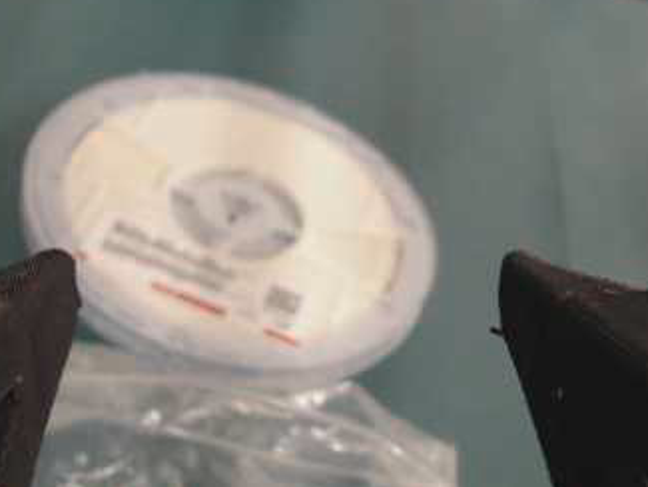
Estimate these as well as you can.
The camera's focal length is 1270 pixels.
Operator: What's the z-distance of point (x=401, y=68) from the camera? No need to be exact. Tell me briefly.
Robot: Approximately 23 inches.
Operator: does point (x=433, y=282) sit closer to the lens than point (x=537, y=340) does
Write 1 for yes and 0 for no.
Robot: 0
Operator: Quick one: point (x=56, y=148) or point (x=585, y=480), which is farther out from the camera? Tell me briefly.
Robot: Point (x=56, y=148), I'd say.
